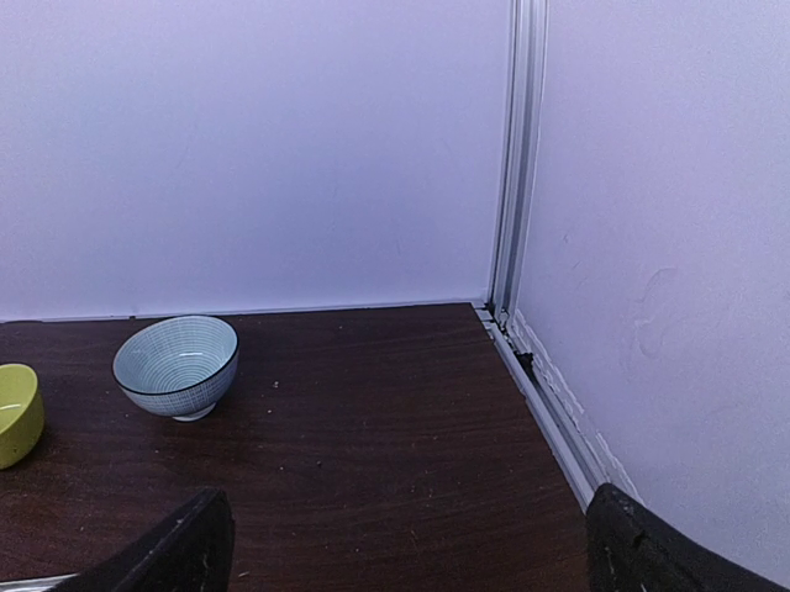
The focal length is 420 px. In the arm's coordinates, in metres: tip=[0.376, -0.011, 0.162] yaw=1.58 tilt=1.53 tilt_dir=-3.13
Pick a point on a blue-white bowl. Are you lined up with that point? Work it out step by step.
Blue-white bowl: at (174, 366)
Going straight down, the gripper lands: below the image
Error right in the image: about -0.207 m
Error up in the image: about 0.212 m
Image right, in the arm's axes = (cos(yaw), sin(yaw)) = (cos(1.58), sin(1.58)) = (-0.009, 1.000)
Image up, in the arm's axes = (-sin(yaw), cos(yaw)) = (-1.000, -0.009)
Move = error right * image right + error up * image up = -0.207 * (-0.009, 1.000) + 0.212 * (-1.000, -0.009) = (-0.210, -0.209) m
Goal = tip + move = (0.376, -0.011) + (-0.210, -0.209) = (0.166, -0.220) m
Length of the move = sqrt((-0.210)^2 + (-0.209)^2) = 0.296 m
Lined up (within 0.02 m)? 0.296 >= 0.02, so no
